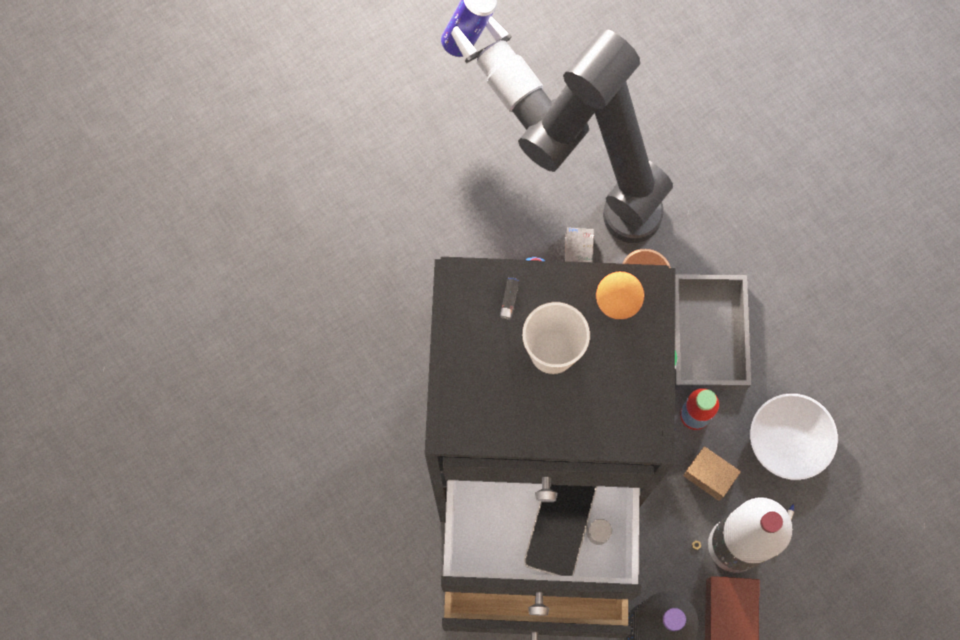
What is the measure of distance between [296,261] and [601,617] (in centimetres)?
83.0

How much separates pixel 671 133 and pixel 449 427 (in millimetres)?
994

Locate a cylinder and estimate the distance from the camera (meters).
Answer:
(599, 532), 1.894 meters

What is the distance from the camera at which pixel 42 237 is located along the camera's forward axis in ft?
8.097

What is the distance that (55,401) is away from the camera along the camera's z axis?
239.3 centimetres

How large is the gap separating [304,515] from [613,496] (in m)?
0.618

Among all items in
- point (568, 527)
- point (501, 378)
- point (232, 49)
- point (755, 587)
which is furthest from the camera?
point (232, 49)

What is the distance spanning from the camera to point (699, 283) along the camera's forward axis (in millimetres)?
2430

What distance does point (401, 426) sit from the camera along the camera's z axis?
2381 mm

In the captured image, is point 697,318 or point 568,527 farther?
point 697,318

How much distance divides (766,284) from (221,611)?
1.056 m

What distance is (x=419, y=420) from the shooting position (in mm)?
2384

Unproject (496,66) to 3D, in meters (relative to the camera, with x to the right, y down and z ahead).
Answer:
(0.026, -0.393, 2.225)

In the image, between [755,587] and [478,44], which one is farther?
[478,44]

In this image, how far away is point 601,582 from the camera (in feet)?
5.942

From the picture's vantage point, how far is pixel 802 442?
2.369m

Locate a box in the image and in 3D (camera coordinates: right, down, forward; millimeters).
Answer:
[711,473], at (373, 248, 2312)

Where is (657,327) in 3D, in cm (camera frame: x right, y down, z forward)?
(21.6, 0.9, 174.7)

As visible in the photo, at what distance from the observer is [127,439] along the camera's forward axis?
2376mm
